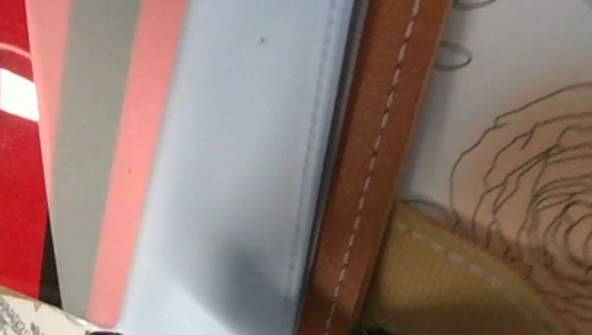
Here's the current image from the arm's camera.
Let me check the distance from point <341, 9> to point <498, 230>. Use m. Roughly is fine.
0.03 m

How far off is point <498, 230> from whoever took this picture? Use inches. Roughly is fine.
3 in

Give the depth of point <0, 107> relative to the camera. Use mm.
101 mm

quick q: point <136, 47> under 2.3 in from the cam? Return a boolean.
False

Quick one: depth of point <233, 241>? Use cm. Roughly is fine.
10 cm

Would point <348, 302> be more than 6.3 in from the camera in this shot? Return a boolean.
False

